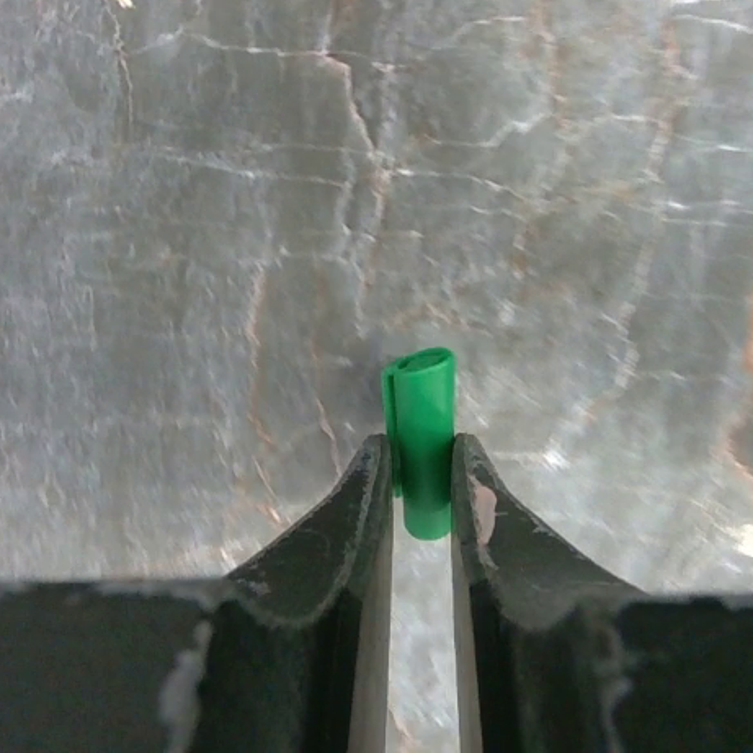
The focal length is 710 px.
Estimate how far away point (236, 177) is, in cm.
13.3
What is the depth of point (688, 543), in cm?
18.3
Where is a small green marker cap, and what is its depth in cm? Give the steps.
Location: (418, 376)
Endpoints: (391, 444), (451, 444)
Apparent size = 451 - 391 = 60 px
Real size: about 1.2 cm
Depth = focal length * real size / apparent size = 710 * 1.2 / 60 = 14.2 cm
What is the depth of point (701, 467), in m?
0.17
